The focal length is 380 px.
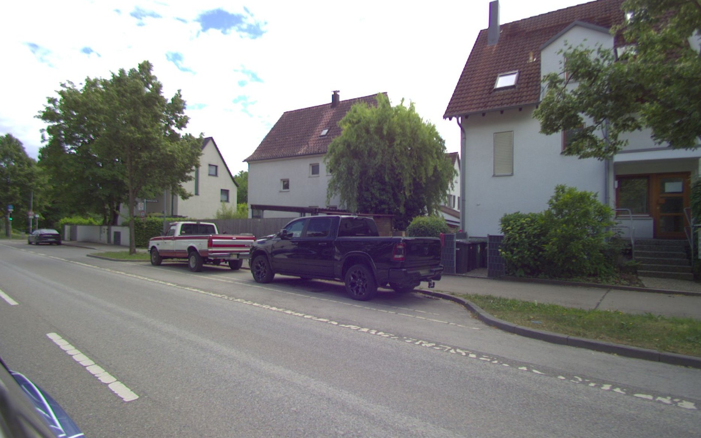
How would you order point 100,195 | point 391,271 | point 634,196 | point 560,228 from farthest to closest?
point 100,195 > point 634,196 > point 560,228 > point 391,271

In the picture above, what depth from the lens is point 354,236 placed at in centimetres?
944

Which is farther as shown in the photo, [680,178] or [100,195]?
[100,195]

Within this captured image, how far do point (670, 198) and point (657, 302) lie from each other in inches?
334

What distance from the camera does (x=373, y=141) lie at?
17.0 m

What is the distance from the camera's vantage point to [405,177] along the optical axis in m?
17.9

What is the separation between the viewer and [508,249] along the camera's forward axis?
10.8 meters

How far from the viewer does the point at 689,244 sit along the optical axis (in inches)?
437

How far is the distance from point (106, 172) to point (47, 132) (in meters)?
8.26

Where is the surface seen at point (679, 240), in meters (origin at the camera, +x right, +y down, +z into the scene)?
(9.66, 0.63, 11.21)

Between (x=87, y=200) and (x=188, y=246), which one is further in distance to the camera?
(x=87, y=200)

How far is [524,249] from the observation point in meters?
10.5

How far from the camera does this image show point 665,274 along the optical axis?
10.3m

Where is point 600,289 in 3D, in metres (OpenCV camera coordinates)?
(6.00, 1.64, 9.14)

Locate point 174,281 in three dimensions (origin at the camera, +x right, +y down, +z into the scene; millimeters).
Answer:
(-5161, 1778, 10872)

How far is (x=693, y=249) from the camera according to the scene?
11.0 metres

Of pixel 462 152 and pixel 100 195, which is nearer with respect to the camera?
pixel 462 152

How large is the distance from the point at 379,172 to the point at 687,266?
11.4 meters

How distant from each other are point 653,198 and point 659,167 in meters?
2.30

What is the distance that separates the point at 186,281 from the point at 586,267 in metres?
11.2

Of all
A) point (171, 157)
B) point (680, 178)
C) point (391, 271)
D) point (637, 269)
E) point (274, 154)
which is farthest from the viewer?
point (274, 154)

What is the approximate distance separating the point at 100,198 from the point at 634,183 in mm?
35632

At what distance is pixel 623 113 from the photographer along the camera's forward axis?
5878 millimetres
